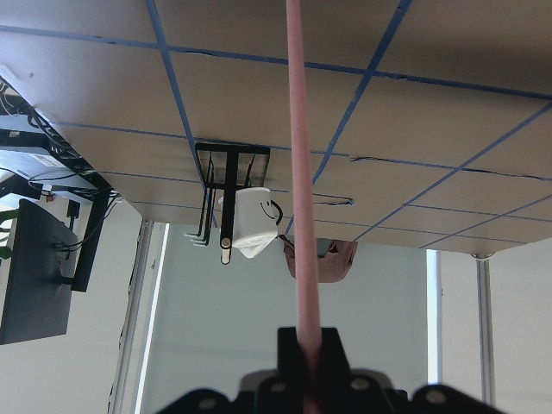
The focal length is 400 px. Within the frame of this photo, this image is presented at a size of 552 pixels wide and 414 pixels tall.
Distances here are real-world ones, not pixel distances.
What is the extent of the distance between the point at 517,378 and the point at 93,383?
8.474 feet

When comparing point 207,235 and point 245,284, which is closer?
point 207,235

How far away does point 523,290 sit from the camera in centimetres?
255.0

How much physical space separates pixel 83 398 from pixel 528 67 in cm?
275.5

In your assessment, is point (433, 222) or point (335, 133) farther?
point (433, 222)

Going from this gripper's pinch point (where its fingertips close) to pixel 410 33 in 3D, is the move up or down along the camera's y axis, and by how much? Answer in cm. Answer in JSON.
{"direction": "up", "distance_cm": 23.2}

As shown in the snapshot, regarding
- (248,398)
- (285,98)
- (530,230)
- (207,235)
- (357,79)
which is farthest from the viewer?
(530,230)

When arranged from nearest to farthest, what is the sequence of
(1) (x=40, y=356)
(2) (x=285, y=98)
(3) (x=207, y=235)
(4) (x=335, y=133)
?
1. (2) (x=285, y=98)
2. (4) (x=335, y=133)
3. (3) (x=207, y=235)
4. (1) (x=40, y=356)

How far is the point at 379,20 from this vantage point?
387mm

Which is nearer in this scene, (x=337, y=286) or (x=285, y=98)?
(x=285, y=98)

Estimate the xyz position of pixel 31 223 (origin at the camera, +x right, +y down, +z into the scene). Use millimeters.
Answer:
(-597, 47, 950)

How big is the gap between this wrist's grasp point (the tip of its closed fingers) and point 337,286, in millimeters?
2403

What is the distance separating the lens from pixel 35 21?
424mm

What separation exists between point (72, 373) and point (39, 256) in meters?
1.784

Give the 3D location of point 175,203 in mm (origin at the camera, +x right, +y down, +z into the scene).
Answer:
(-293, -1, 1108)

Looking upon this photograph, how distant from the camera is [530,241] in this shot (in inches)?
47.46

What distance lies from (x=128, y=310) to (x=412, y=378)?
1850 millimetres

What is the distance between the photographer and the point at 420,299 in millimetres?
2495

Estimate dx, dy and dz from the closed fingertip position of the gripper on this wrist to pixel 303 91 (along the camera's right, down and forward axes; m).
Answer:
(0.000, -0.113, 0.028)

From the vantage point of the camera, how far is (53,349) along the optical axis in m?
2.413

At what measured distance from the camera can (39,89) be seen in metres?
0.564

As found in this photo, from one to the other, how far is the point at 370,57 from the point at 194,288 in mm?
2254

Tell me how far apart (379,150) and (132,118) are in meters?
0.406

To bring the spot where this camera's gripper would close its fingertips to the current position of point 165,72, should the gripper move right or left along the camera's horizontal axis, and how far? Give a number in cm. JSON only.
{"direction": "left", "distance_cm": 15.6}

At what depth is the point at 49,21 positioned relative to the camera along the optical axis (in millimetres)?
424

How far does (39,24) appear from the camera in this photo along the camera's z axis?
1.410 feet

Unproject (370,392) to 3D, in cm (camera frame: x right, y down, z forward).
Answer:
(2.5, 5.2, 11.0)
